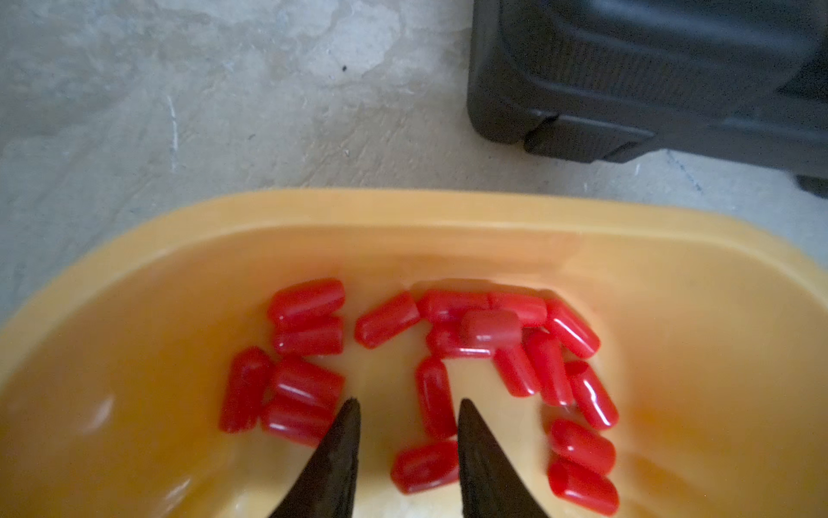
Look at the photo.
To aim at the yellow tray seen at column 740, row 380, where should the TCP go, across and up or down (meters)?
0.078 to the right, then 0.032 up
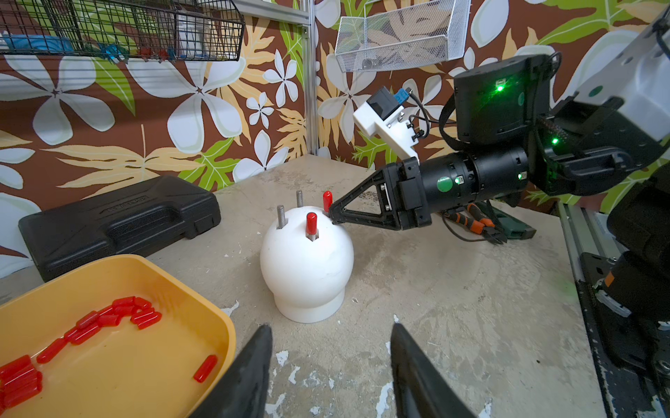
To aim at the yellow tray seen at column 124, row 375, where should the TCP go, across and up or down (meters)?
0.211 to the left, then 0.163 down
